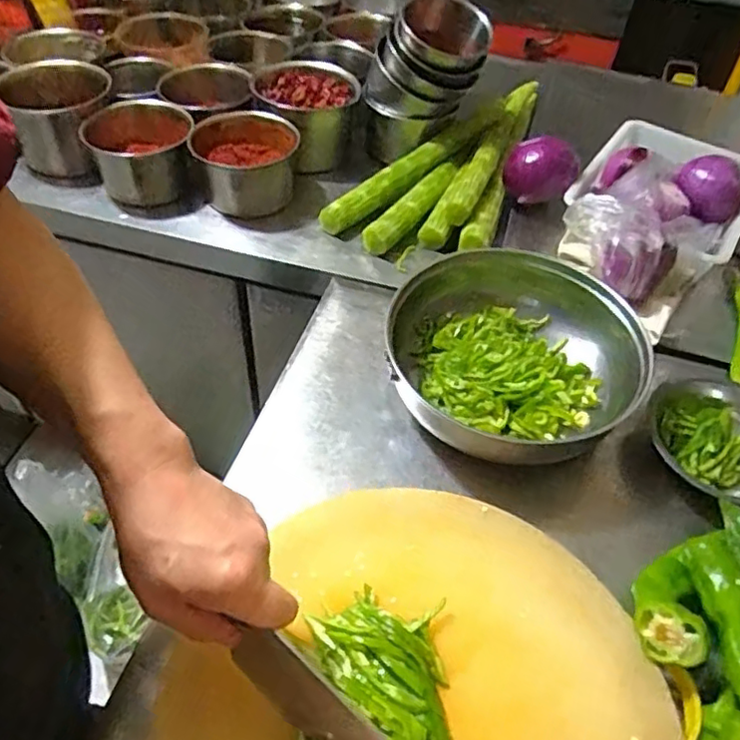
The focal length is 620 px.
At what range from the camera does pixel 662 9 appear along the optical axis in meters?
1.785

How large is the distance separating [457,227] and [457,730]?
0.584 metres

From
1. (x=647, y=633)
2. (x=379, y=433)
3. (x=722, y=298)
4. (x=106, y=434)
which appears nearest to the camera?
(x=106, y=434)

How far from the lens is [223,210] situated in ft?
2.834

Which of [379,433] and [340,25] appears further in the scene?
[340,25]

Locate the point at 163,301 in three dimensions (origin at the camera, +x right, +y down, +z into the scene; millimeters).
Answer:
(-307, -102, 915)

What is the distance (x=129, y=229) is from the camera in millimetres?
849

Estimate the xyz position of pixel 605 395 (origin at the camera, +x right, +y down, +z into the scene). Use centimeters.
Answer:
(24.8, 2.7, 64.8)

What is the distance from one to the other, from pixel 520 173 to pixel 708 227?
0.251 m

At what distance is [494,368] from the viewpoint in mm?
646

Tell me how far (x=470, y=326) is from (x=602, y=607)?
33.3 cm

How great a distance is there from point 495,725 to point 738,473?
355 millimetres

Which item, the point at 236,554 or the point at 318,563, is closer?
the point at 236,554

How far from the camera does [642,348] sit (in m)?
0.628

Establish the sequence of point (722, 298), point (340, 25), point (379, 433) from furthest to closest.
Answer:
1. point (340, 25)
2. point (722, 298)
3. point (379, 433)

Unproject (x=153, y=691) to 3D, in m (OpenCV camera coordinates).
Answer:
(-0.165, 0.245, 0.468)

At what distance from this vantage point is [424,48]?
0.822 meters

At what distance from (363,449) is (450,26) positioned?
2.075 feet

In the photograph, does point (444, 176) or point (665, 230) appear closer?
point (665, 230)

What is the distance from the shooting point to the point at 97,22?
3.545ft

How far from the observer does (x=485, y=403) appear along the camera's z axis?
0.633 m

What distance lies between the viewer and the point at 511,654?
0.463m

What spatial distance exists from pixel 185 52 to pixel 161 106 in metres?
0.258
